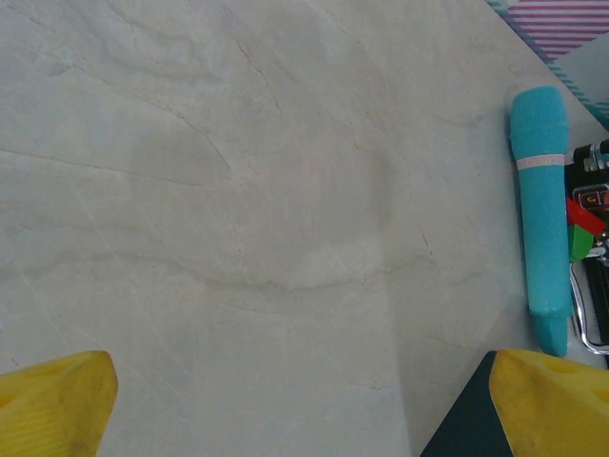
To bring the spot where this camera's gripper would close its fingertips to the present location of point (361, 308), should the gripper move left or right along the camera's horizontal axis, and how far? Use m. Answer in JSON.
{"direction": "right", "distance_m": 0.042}

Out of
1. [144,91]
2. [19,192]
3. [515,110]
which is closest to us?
[19,192]

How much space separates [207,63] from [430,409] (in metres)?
0.285

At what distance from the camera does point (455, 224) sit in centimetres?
30.7

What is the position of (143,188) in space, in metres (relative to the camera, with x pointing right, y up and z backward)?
(-0.085, 0.022, -0.202)

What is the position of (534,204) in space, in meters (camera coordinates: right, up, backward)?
(0.206, 0.022, -0.324)

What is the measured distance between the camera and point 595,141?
42.8 cm

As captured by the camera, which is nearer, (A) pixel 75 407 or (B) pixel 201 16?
(A) pixel 75 407

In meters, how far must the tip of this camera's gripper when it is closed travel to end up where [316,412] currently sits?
0.163

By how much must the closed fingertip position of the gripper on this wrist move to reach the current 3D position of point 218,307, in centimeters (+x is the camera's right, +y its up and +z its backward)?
(-4.7, -1.0, -12.1)

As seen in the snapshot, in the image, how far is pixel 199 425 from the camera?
20.3 centimetres

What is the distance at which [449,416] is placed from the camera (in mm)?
283

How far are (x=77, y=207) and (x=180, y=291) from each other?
0.222 feet

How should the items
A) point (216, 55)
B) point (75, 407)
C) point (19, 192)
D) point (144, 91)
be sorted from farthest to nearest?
point (216, 55) → point (144, 91) → point (19, 192) → point (75, 407)

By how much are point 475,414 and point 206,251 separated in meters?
0.246

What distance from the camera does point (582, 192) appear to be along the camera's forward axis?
36.1 cm

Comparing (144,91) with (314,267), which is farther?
(314,267)

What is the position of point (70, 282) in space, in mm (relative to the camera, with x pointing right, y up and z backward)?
(-113, -26, -183)

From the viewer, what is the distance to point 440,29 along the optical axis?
326 mm

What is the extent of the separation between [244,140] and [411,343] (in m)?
0.187

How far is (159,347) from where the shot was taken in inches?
7.79

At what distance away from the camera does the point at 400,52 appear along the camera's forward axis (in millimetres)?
300

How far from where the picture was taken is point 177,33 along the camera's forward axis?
0.220 metres

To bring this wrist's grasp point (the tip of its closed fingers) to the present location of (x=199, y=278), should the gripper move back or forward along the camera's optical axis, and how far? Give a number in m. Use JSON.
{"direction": "forward", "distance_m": 0.118}

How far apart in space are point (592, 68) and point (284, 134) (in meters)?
0.394

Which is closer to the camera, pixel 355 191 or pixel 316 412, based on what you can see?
pixel 316 412

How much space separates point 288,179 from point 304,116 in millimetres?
47
